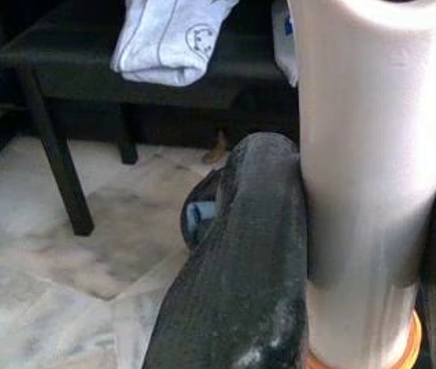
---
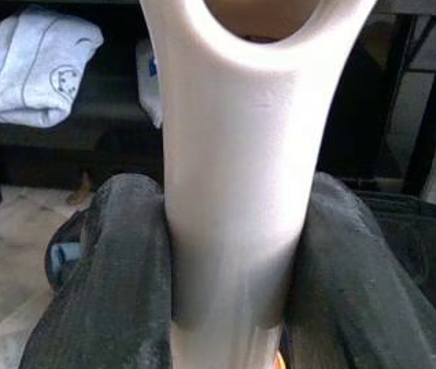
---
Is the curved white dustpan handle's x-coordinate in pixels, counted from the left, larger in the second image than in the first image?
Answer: no
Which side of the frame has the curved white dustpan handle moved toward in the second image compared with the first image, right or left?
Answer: left
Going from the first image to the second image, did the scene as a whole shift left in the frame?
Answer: yes
